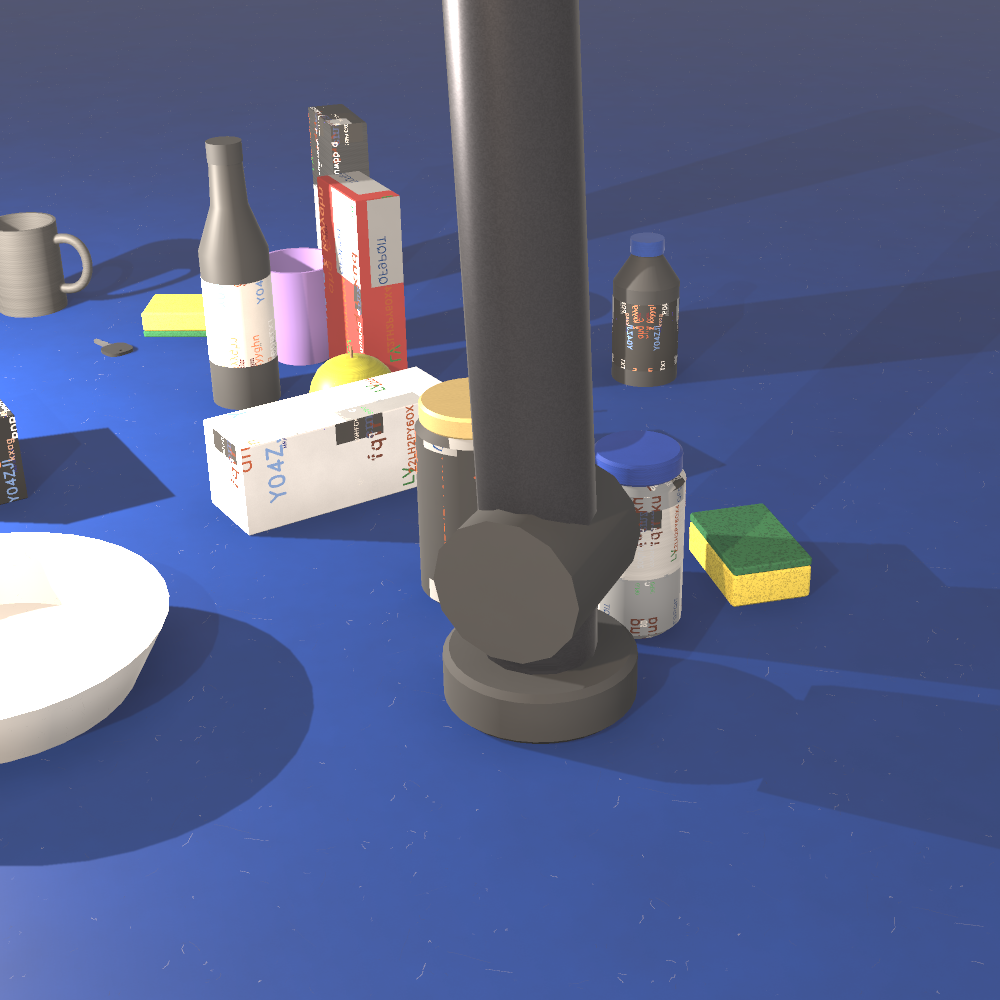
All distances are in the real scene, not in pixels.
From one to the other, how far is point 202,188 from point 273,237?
24.6 cm

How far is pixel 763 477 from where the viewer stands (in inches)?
50.41

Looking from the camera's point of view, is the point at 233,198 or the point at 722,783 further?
the point at 233,198

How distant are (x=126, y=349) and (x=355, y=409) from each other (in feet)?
1.332

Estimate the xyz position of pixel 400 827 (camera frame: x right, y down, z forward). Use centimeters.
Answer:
(-5.5, 18.1, 89.1)

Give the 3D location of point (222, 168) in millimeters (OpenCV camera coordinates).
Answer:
(-230, -275, 1340)

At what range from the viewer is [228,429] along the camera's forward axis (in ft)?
3.958

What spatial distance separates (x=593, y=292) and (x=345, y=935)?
988 mm

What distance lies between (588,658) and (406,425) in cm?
33.5

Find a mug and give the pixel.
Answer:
(36, 265)

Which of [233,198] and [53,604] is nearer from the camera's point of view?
[53,604]

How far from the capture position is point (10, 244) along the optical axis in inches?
63.37

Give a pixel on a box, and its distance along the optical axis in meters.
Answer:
(363, 268), 1.353 meters

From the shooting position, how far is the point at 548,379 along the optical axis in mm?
883

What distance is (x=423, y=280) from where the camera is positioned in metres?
1.728

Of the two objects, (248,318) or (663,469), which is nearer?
(663,469)

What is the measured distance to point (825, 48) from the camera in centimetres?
280.9

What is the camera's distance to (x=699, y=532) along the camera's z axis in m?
1.147

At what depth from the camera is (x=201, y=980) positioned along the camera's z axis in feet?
2.583
